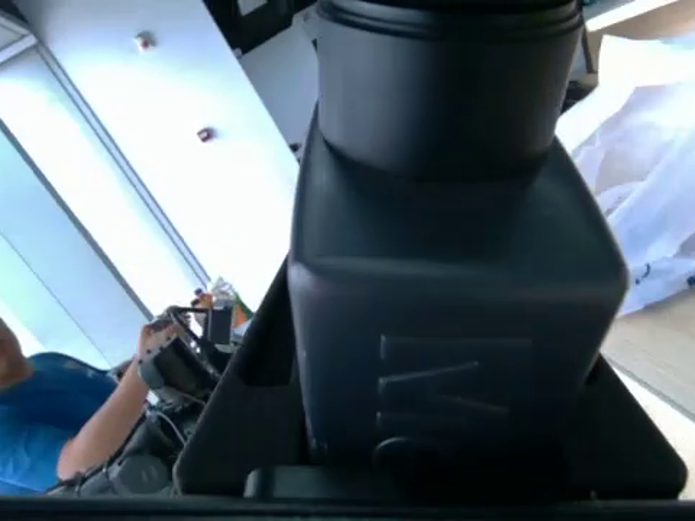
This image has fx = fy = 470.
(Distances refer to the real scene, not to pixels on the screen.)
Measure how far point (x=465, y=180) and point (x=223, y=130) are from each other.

approx 368.8 centimeters

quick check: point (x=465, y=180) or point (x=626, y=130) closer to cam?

Point (x=465, y=180) is in front.

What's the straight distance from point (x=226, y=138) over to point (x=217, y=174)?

It comes to 27.3 centimeters.

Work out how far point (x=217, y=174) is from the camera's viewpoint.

It's 358.4 centimeters away.

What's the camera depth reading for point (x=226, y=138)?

Roughly 352.7 centimeters from the viewpoint.

